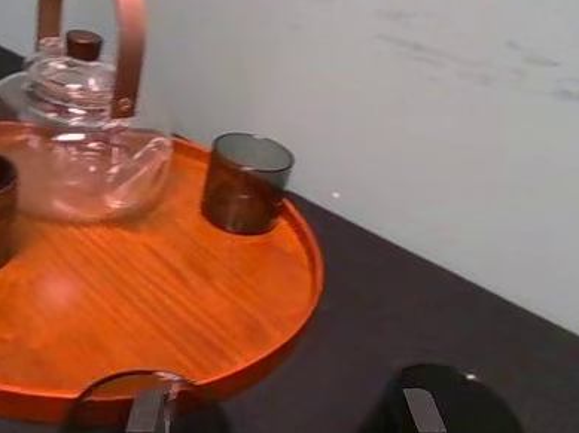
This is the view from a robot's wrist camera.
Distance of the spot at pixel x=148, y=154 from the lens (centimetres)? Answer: 40.9 centimetres
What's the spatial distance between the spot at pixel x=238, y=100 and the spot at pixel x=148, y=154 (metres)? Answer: 0.186 metres
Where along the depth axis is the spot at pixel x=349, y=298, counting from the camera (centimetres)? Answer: 43.1 centimetres
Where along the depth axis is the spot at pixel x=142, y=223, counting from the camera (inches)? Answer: 17.4 inches
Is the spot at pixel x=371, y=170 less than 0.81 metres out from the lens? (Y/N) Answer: Y
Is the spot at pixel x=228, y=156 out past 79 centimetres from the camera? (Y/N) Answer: N
